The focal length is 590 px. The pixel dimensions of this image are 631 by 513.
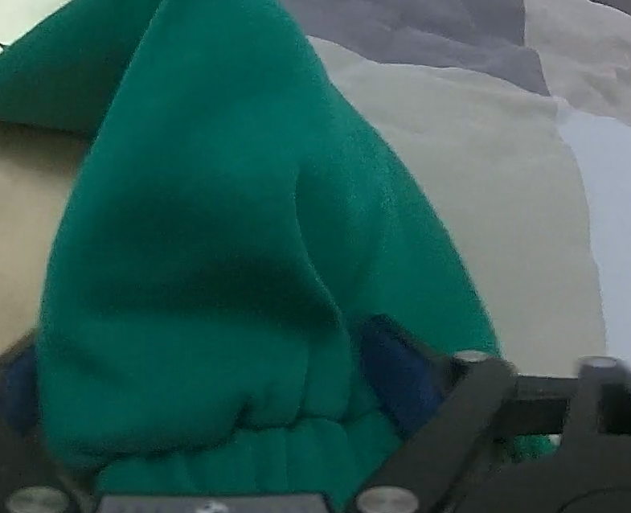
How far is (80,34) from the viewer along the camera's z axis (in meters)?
0.124

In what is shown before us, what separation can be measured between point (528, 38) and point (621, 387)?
0.924 ft

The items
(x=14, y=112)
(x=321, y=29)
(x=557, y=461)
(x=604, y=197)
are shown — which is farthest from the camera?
(x=321, y=29)

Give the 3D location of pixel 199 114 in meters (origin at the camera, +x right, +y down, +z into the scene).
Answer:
(-0.021, -0.026, 0.105)

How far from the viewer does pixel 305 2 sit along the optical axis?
0.283m

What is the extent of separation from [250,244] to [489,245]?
11.7cm

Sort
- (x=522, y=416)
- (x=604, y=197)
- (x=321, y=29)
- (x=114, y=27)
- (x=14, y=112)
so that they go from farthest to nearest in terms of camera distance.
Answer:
(x=321, y=29)
(x=604, y=197)
(x=14, y=112)
(x=114, y=27)
(x=522, y=416)

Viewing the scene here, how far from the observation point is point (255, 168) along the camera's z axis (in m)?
0.107

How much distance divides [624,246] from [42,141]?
22.2 centimetres

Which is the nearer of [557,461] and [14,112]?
[557,461]

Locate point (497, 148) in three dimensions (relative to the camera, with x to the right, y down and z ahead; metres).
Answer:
(0.077, -0.043, 0.238)

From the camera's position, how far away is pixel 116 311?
0.105m

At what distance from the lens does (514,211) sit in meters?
0.214

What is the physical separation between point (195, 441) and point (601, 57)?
1.107ft

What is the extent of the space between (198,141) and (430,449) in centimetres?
6.6

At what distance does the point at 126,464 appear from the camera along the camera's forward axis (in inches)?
4.08

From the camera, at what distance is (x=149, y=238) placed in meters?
0.104

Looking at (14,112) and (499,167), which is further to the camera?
(499,167)

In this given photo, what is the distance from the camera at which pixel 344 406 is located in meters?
0.124

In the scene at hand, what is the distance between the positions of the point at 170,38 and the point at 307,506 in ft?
0.275

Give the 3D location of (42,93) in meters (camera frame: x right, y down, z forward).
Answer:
(-0.072, -0.043, 0.142)

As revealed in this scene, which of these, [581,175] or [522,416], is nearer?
[522,416]

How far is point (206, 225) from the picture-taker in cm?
10.5
